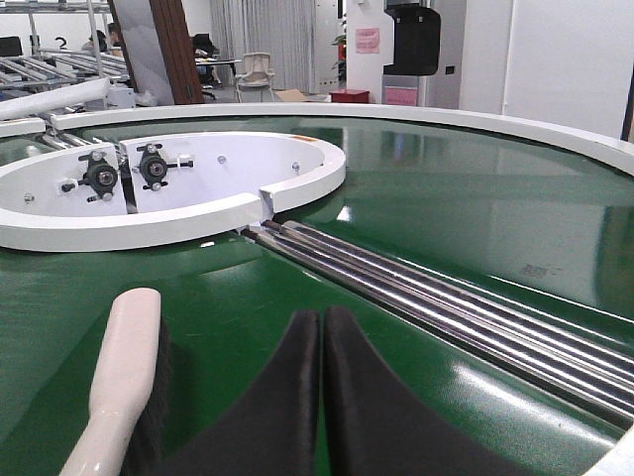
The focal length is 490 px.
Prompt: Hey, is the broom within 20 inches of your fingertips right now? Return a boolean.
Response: True

